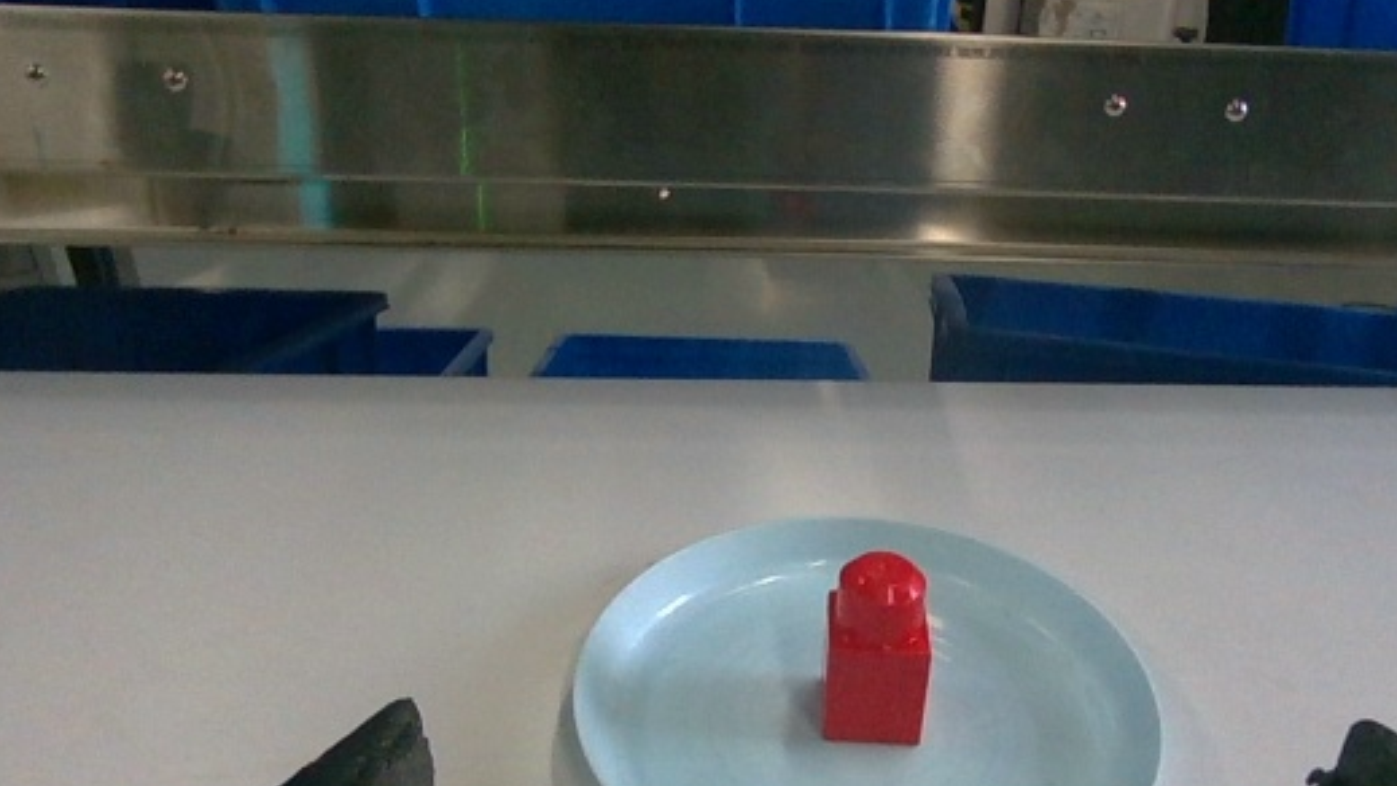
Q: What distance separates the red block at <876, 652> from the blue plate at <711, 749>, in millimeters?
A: 62 mm
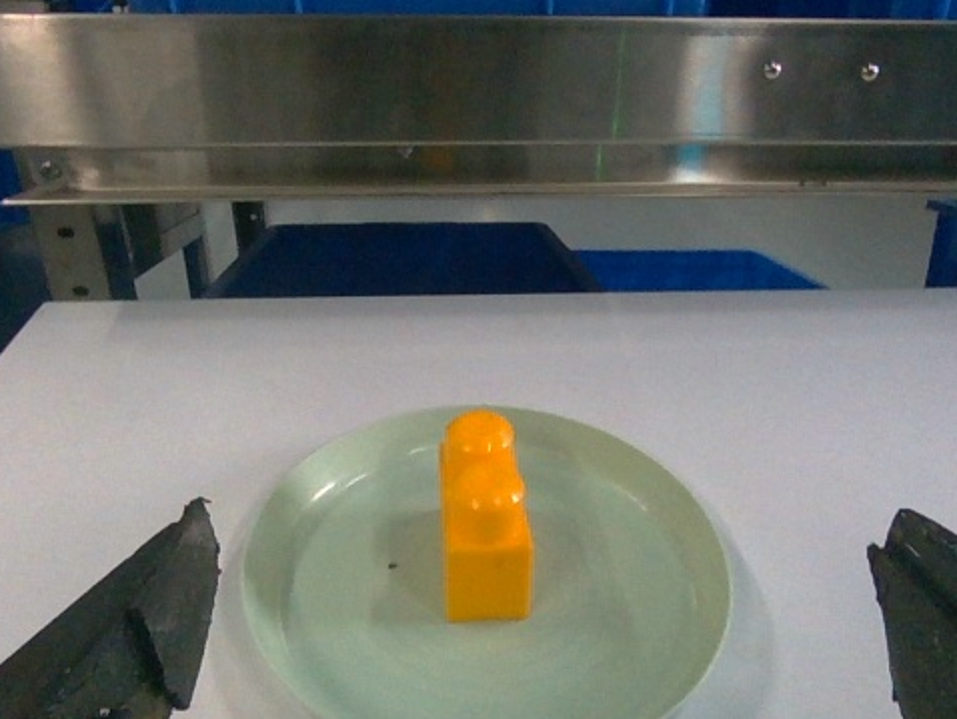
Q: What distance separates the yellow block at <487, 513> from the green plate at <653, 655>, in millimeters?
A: 77 mm
